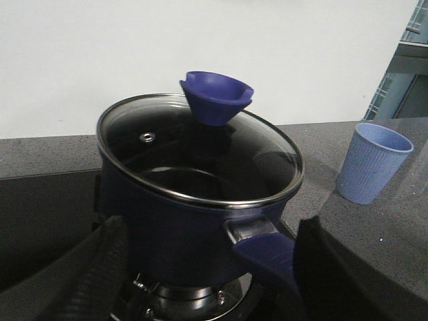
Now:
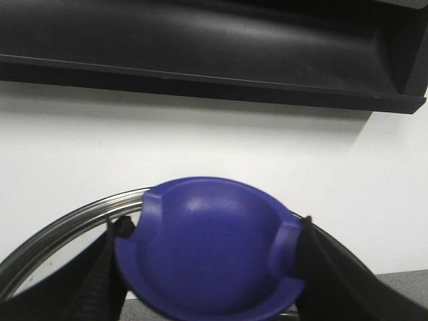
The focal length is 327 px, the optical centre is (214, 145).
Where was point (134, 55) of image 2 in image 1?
out of view
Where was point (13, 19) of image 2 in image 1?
out of view
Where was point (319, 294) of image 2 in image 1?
on the gripper
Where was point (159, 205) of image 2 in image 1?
moved
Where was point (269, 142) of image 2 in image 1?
out of view
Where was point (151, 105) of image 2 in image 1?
out of view
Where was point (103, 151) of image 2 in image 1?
out of view
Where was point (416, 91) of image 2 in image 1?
out of view
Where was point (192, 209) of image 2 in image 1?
moved
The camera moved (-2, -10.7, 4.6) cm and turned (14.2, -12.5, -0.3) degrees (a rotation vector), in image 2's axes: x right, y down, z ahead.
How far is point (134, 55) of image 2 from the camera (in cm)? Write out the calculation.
Match in image 1: out of view, so can't triangulate
Estimated depth ~ 31.5 cm
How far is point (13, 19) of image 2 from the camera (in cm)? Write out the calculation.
Match in image 1: out of view, so can't triangulate
Estimated depth ~ 29.0 cm
